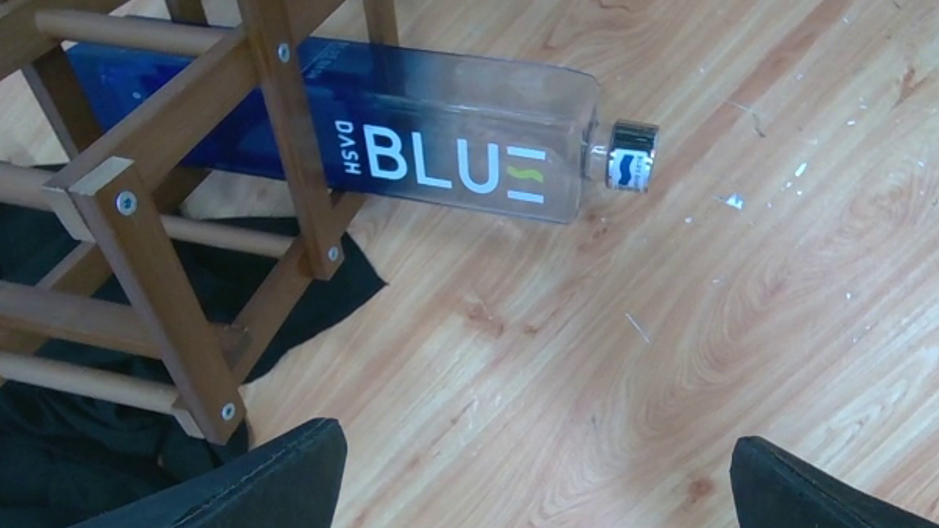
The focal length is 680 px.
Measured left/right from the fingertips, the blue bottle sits thirty-six millimetres left.
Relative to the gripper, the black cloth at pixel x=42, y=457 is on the left.
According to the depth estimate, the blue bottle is three hundred twenty-two millimetres from the camera.
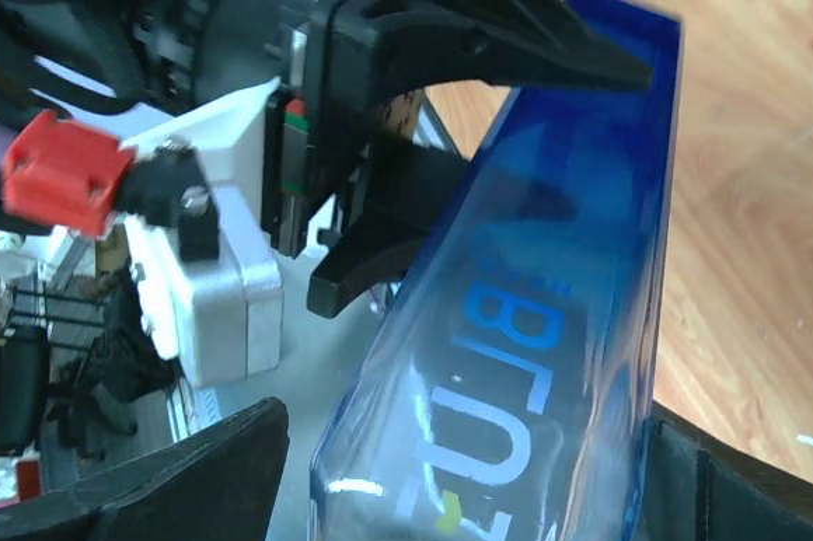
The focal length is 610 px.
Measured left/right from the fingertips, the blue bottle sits six millimetres right.
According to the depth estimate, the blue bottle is one hundred sixteen millimetres from the camera.
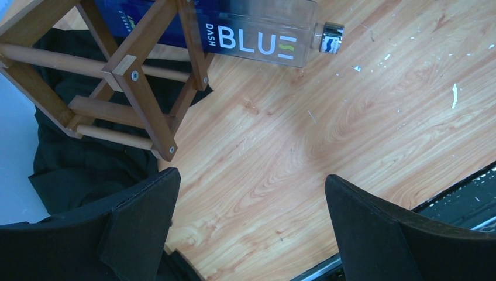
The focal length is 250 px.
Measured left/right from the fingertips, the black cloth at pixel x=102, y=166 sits two hundred sixty-two millimetres left.
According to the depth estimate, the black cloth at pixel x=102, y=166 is four hundred thirty-five millimetres from the camera.
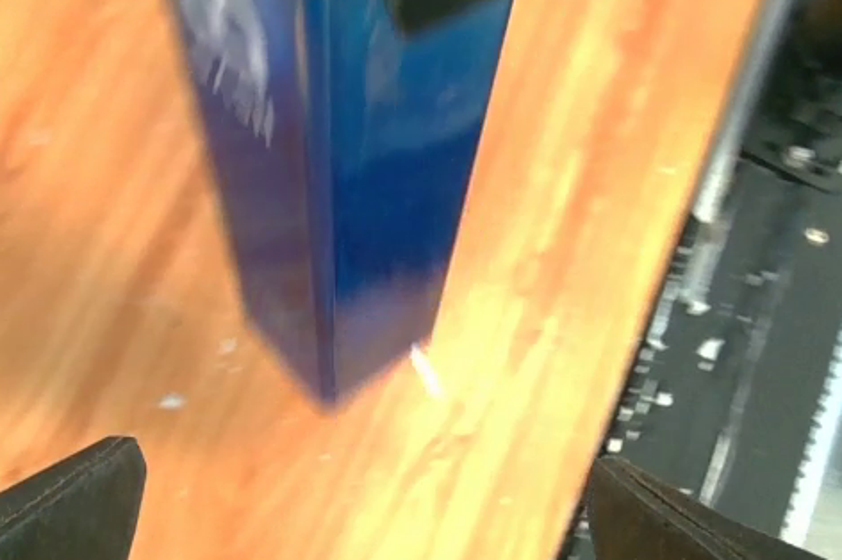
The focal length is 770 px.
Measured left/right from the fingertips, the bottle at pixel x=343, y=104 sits five millimetres left.
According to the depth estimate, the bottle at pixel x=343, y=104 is one hundred seventy millimetres from the camera.
